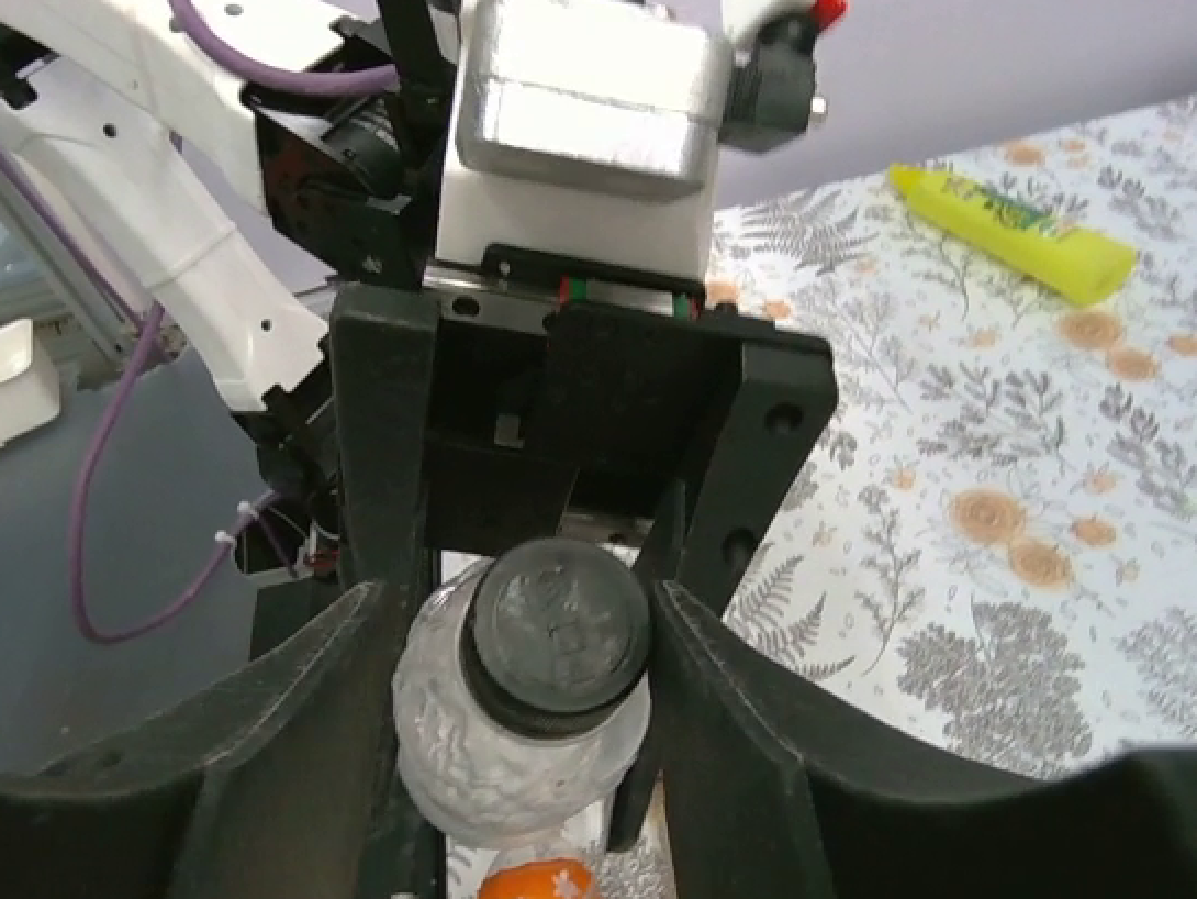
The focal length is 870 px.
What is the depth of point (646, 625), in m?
0.13
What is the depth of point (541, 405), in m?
0.20
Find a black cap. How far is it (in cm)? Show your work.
Location: (556, 638)
Edge pixels: (529, 736), (584, 543)
Size in the image = √((584 - 529)² + (736 - 543)²) = 201 px
Real size ≈ 3.1 cm
Distance = focal length · real size / size in the image = 870 · 3.1 / 201 = 13.4 cm
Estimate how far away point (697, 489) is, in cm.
19.3
